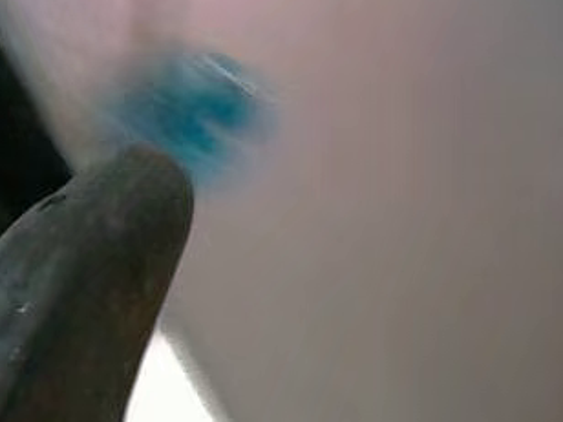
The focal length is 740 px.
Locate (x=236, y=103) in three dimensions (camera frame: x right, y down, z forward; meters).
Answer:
(-0.018, -0.043, 0.300)

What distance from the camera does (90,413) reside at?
7.4 centimetres

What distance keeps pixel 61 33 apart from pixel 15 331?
0.215m

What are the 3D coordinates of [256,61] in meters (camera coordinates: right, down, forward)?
(-0.010, -0.060, 0.297)

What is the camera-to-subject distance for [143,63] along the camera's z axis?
276 mm

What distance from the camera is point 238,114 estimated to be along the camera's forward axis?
302 millimetres

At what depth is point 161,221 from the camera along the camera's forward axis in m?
0.093

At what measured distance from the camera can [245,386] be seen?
0.372m

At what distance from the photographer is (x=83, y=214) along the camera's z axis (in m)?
0.081

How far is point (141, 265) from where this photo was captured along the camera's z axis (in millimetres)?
86

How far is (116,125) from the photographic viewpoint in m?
0.281

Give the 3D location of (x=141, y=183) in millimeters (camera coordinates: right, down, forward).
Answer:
(-17, -3, 93)

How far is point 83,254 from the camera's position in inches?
2.96
